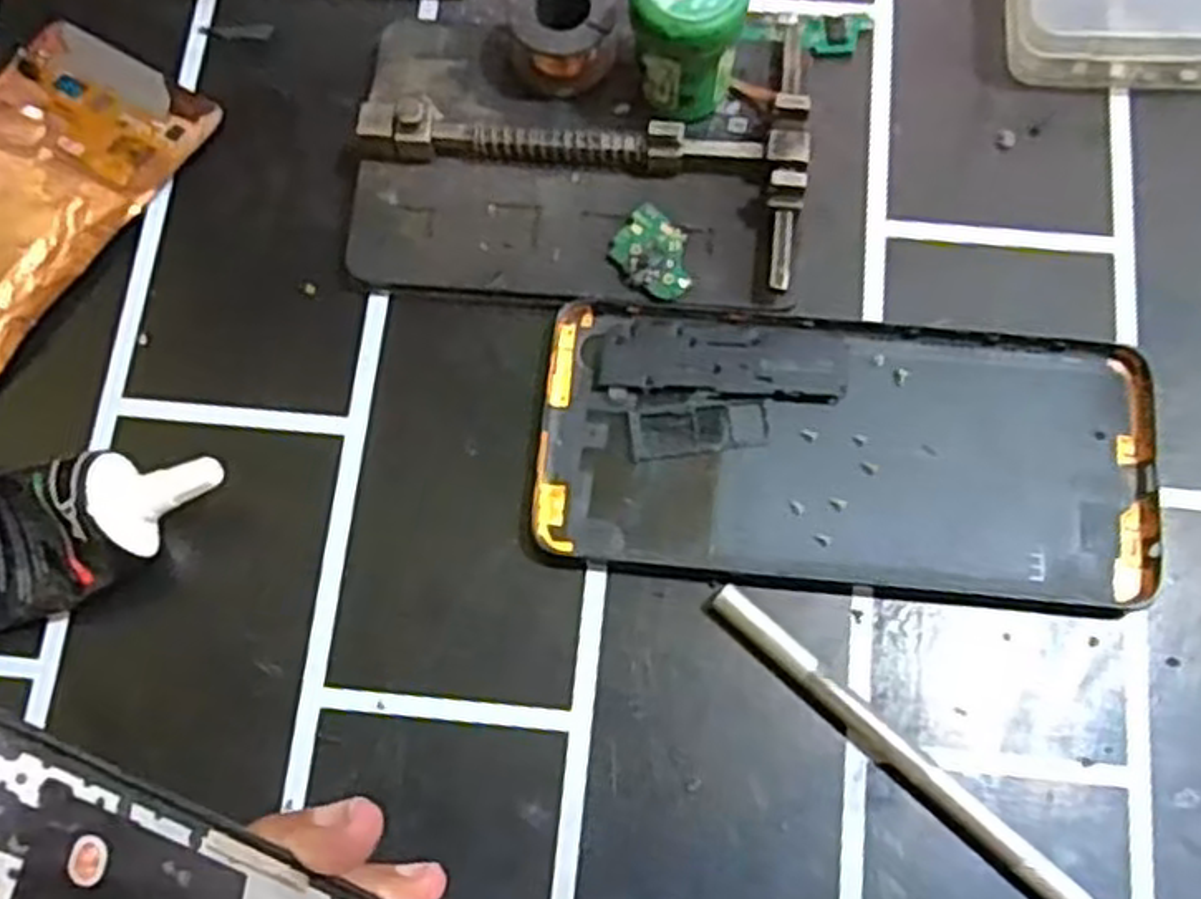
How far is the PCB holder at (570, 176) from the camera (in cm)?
29.9
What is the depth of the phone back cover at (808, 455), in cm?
28.3
